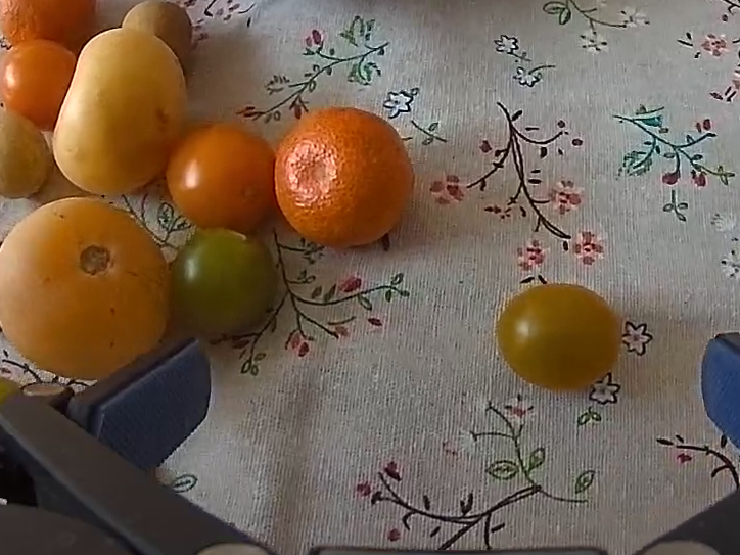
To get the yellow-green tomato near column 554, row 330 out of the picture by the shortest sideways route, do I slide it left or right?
right
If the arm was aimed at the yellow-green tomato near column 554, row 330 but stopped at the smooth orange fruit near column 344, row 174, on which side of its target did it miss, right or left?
left
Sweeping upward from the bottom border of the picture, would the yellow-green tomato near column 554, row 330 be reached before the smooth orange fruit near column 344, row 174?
yes
